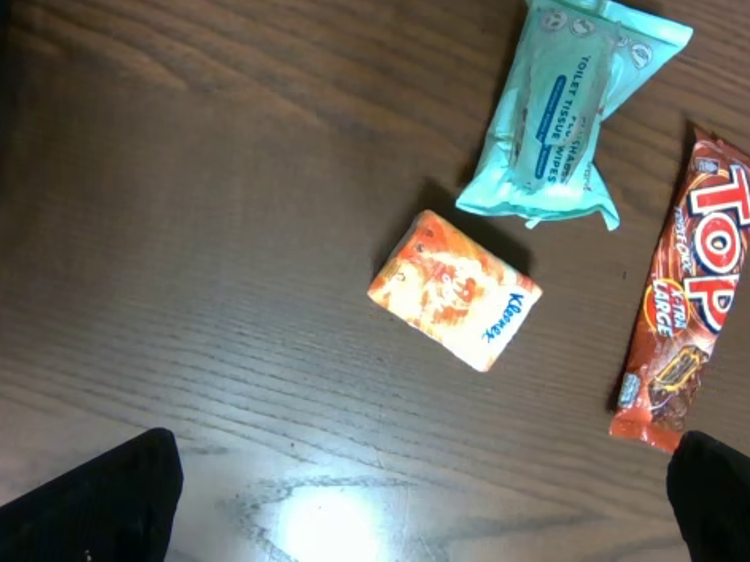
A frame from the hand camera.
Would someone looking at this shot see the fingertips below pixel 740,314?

Yes.

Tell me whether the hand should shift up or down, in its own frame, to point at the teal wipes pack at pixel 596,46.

Up.

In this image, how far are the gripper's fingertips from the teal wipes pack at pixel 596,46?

About 0.218m.

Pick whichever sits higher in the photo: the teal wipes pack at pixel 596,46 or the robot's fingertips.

The teal wipes pack at pixel 596,46.

